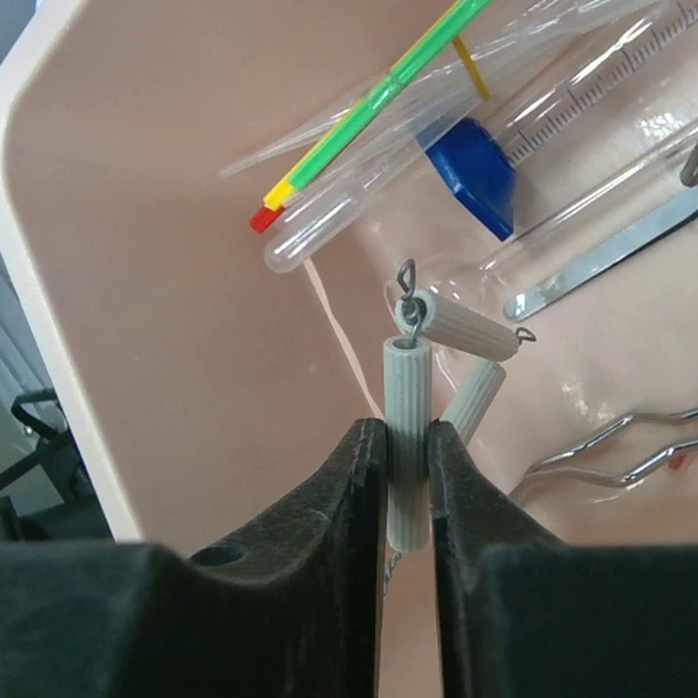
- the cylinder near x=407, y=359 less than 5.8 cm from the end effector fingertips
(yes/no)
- Yes.
